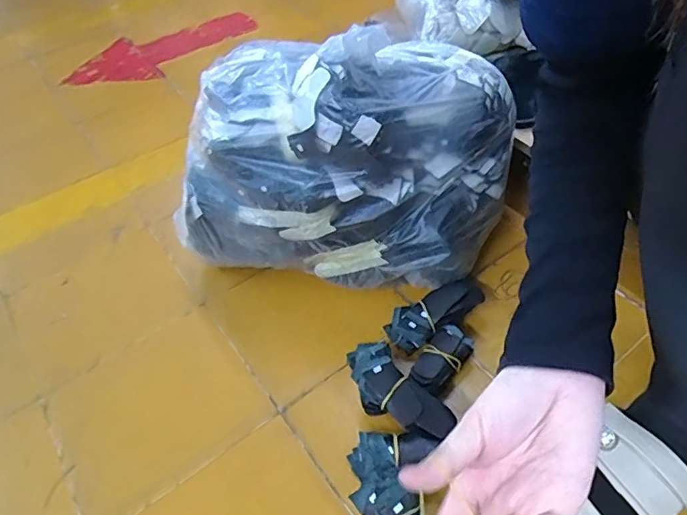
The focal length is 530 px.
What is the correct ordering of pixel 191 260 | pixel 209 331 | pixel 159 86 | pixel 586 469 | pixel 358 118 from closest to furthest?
pixel 586 469, pixel 358 118, pixel 209 331, pixel 191 260, pixel 159 86

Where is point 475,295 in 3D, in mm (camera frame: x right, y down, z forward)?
(155, 44, 602)

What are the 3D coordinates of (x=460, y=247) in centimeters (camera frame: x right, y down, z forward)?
(14.2, -1.2, 62.0)

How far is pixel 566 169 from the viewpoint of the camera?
1.136 feet

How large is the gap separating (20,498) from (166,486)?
0.14 metres

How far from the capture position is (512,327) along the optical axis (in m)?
0.34

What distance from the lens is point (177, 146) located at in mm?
1007

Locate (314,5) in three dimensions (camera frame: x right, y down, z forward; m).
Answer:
(-0.078, -0.742, 1.566)

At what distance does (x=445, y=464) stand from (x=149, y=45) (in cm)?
129.2

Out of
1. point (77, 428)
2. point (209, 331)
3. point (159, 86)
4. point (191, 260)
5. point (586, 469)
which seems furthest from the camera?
point (159, 86)

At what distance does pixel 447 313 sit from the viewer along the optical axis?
0.60m

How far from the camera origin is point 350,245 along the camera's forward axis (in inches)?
24.35

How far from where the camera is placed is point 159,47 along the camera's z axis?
1295 millimetres

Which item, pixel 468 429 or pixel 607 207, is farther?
pixel 607 207

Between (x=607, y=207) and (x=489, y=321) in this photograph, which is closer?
(x=607, y=207)

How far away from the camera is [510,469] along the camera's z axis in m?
0.30

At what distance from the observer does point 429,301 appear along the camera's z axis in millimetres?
613

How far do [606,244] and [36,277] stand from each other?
749 millimetres

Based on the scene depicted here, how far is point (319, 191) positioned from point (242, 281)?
0.21 metres

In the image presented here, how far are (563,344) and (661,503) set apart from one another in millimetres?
208

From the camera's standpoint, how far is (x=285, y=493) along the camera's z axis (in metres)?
0.53

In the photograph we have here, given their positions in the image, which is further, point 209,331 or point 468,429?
point 209,331

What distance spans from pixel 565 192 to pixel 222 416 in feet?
1.43
